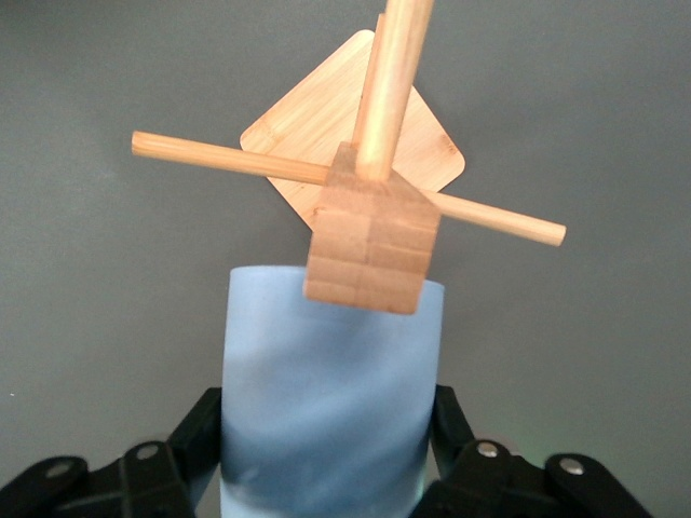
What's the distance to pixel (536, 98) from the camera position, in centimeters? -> 39.9
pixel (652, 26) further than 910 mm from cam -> no
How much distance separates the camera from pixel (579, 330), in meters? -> 0.470
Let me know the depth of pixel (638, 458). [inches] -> 20.6
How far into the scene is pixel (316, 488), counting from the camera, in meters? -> 0.113
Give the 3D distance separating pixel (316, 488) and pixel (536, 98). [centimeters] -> 40.6
